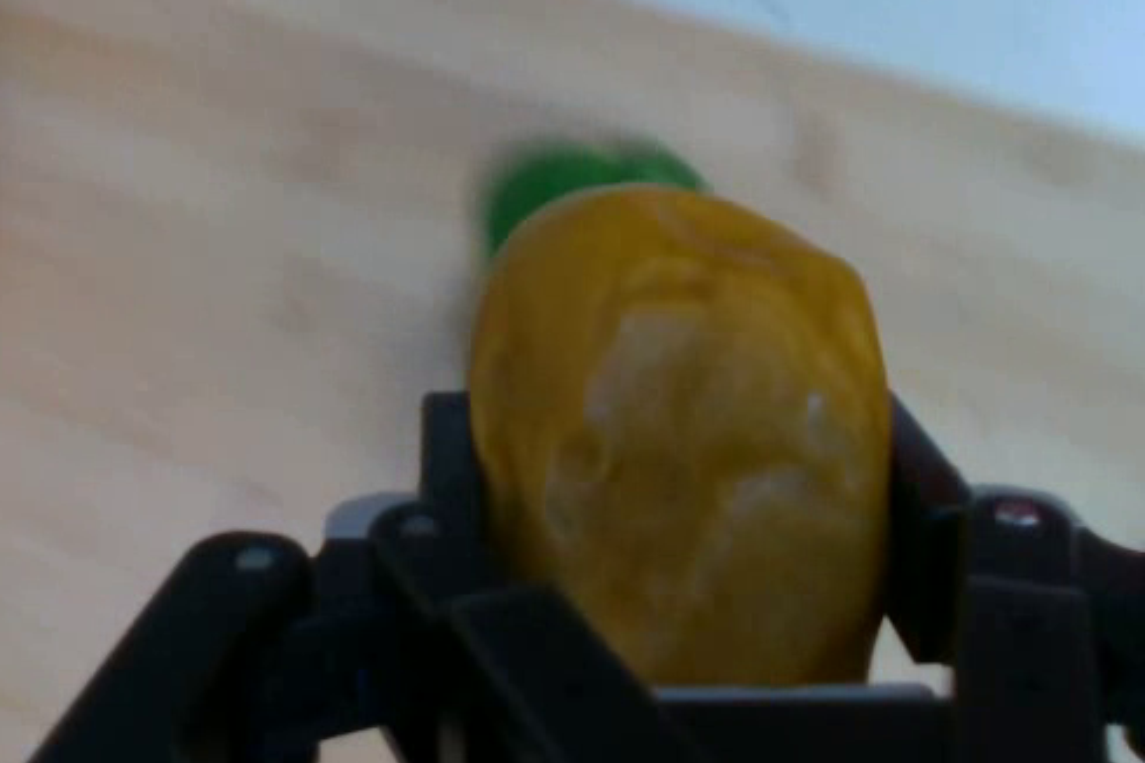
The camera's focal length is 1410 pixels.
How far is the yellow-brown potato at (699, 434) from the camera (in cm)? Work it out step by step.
Real span ≈ 4.5 cm
Opposite edges: (475, 429), (889, 440)
Span in pixels = √((889 - 475)² + (440 - 429)²) = 414 px
Depth = focal length × real span / span in pixels = 1410 × 4.5 / 414 = 15.3 cm
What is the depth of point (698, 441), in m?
0.15
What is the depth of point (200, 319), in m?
0.40
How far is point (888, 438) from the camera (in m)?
0.16
